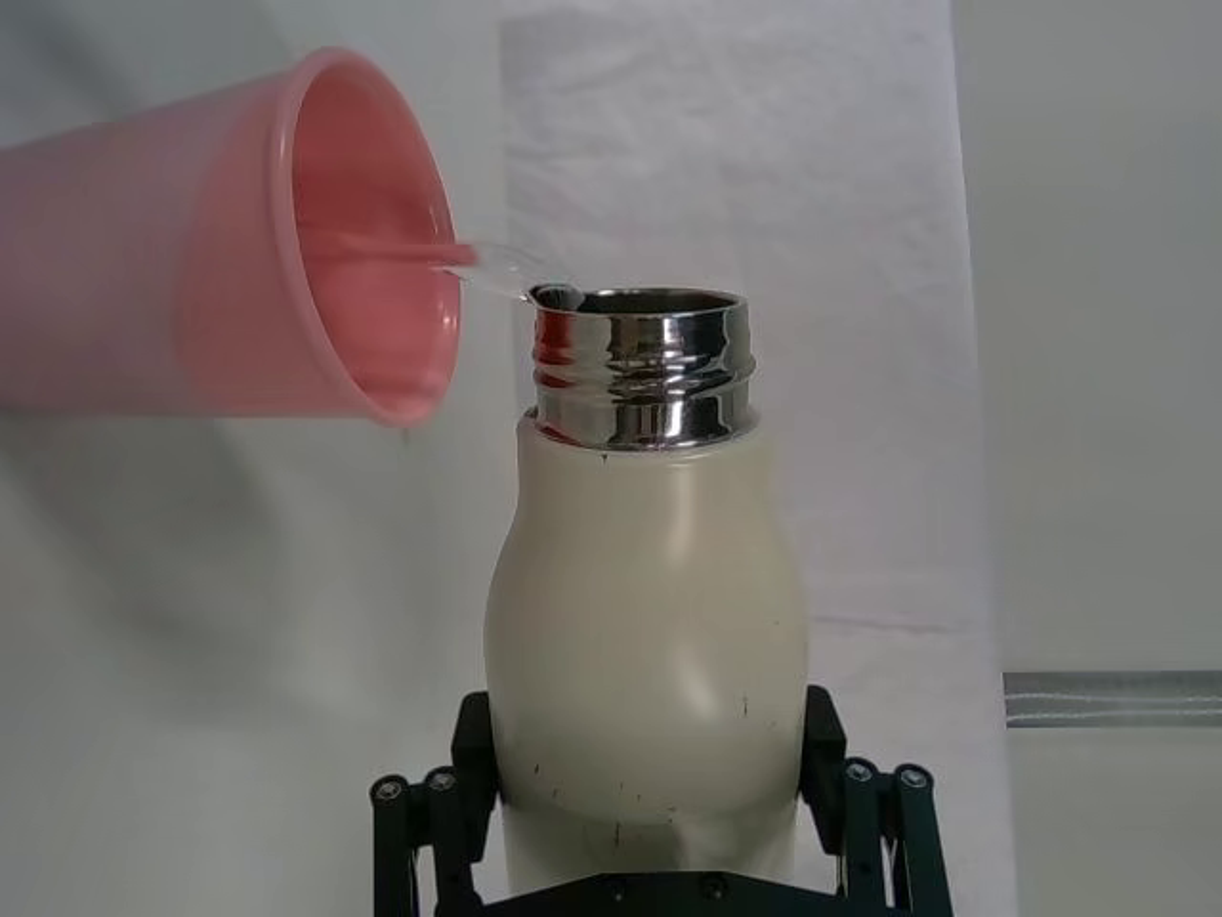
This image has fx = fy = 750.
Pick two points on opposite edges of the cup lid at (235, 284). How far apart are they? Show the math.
Physical size ≈ 5.6 cm
Edge pixels: (235, 86), (235, 415)
Size in pixels = 415 - 86 = 329 px
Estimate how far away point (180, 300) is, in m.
0.119
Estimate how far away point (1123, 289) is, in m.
0.728
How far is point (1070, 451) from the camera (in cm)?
72.7
